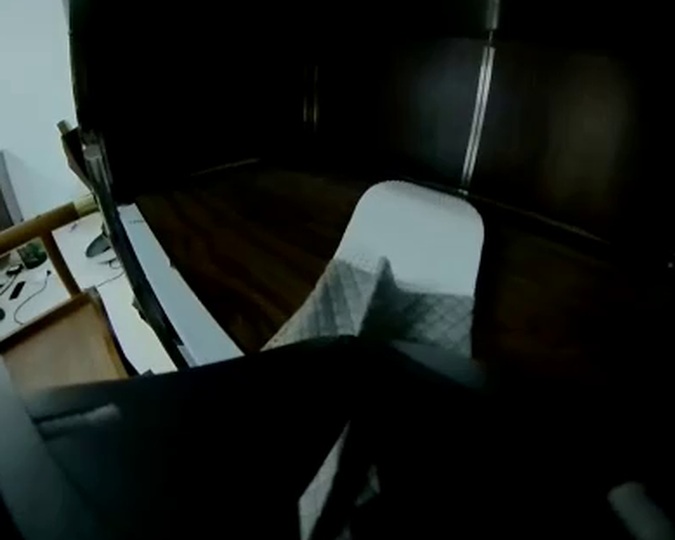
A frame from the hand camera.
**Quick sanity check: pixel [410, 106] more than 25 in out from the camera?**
no

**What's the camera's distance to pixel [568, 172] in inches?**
about 10.6 in

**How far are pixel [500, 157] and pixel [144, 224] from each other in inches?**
about 19.0 in

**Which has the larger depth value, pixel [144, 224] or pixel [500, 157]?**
pixel [500, 157]

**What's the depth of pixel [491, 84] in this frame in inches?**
about 10.8 in

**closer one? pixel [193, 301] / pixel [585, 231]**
pixel [193, 301]

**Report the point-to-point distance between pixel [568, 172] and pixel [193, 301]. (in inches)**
about 18.2 in

